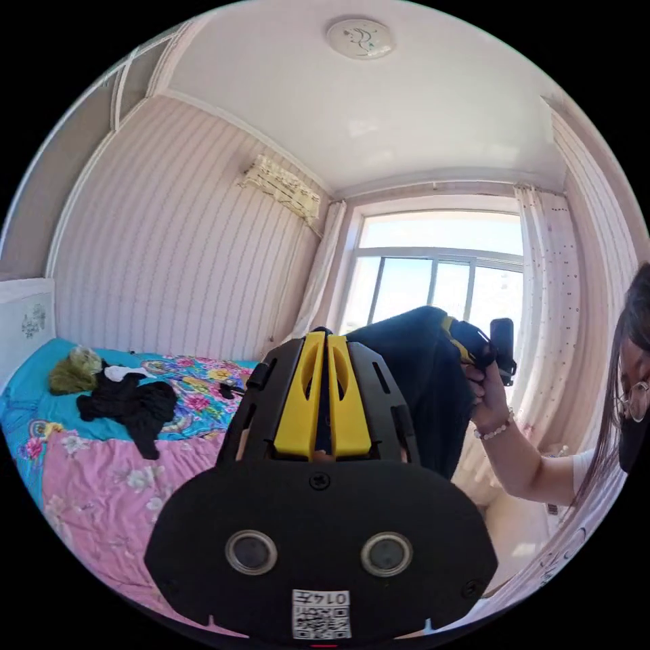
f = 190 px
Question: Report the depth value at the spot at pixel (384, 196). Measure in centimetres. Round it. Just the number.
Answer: 223

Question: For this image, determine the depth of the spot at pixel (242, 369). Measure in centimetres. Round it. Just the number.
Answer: 204

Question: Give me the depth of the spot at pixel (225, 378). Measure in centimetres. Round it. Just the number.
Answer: 165

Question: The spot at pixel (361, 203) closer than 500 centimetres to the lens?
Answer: Yes.

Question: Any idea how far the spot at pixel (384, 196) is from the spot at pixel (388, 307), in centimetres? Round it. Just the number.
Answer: 161

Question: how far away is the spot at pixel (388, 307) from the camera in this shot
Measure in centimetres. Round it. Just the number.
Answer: 235

